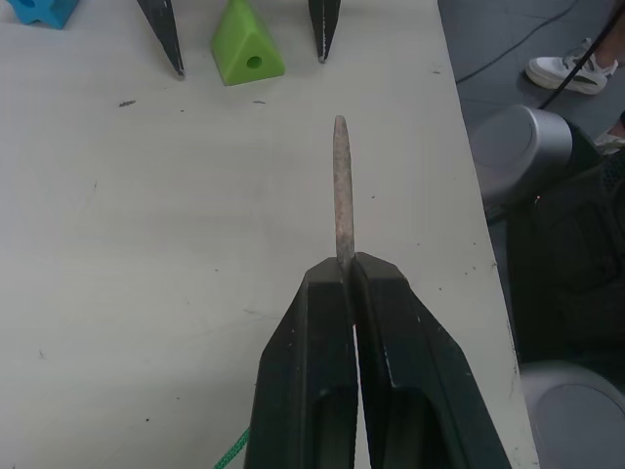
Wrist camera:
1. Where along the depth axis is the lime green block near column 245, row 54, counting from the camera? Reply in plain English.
The depth is 0.178 m.
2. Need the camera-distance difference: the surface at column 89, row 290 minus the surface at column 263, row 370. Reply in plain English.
0.073 m more distance.
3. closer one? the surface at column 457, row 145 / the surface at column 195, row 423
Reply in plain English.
It looks like the surface at column 195, row 423 is nearer.
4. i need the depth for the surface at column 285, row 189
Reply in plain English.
I'd say 0.164 m.
